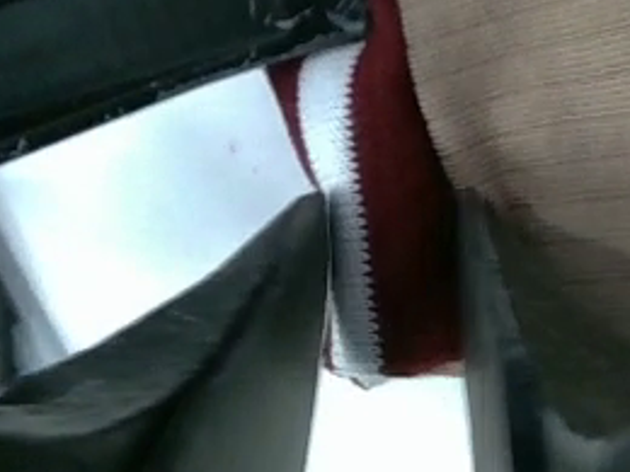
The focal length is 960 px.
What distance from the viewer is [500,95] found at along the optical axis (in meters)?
0.143

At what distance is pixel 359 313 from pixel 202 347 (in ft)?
0.216

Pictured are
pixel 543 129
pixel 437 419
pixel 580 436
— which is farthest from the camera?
pixel 437 419

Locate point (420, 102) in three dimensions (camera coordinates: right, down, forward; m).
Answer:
(0.017, -0.022, 0.153)

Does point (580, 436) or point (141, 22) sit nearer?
point (580, 436)

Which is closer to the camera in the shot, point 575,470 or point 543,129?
point 575,470

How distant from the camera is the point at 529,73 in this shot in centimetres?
13.8

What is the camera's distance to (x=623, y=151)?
12.8cm

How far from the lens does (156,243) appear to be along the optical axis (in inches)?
11.78

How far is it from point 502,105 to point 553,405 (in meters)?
0.080

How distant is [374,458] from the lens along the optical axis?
213 mm

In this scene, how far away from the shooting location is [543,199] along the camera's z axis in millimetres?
143

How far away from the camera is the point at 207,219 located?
262 millimetres

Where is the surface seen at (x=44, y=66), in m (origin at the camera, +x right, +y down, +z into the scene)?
(-0.043, -0.027, 0.156)

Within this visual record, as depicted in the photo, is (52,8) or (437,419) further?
(437,419)

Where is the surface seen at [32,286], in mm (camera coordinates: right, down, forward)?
(-122, 21, 439)

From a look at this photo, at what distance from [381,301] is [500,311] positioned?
0.184ft

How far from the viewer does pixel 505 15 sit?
0.139 m

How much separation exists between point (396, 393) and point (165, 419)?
0.437 ft

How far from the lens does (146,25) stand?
0.501ft

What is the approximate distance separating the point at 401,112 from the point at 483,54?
17 millimetres

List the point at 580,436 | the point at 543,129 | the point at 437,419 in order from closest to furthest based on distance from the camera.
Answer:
the point at 580,436
the point at 543,129
the point at 437,419

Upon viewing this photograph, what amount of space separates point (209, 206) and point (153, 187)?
3.9cm
